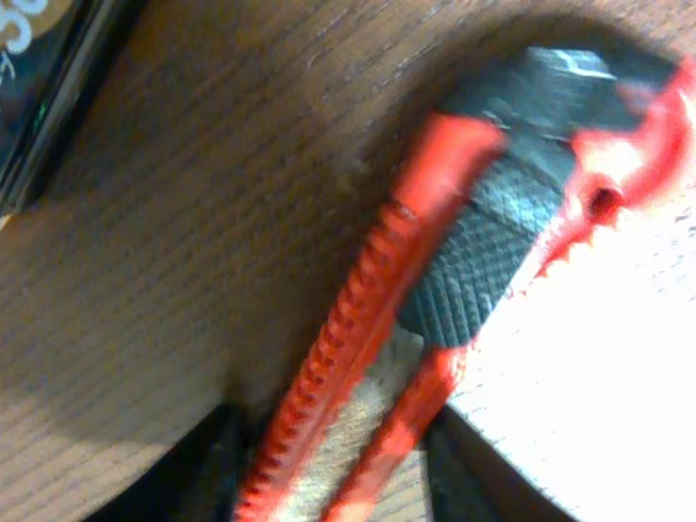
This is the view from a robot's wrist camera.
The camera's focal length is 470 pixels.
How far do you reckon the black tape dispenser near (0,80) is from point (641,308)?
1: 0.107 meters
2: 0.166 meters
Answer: 1
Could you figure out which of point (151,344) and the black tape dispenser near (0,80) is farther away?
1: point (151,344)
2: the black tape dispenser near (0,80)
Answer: 1
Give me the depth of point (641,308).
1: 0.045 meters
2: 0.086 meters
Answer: 2
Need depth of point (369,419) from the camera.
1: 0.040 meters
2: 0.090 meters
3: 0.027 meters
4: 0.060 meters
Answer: 2
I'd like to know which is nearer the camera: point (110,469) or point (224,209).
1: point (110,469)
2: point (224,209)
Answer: 2
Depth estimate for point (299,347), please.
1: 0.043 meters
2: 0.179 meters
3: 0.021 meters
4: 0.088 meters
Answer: 4
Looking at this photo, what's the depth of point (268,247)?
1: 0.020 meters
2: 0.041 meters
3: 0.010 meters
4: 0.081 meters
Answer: 4
